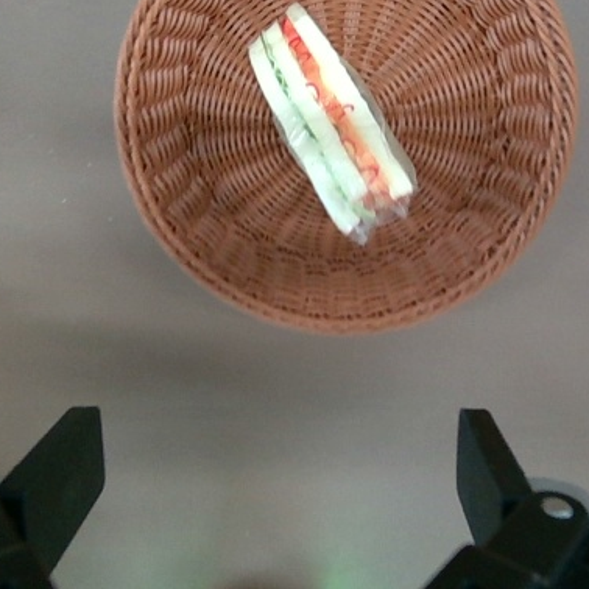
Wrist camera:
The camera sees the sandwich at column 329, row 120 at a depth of 34.2 centimetres.
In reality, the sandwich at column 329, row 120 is 5.4 centimetres wide.
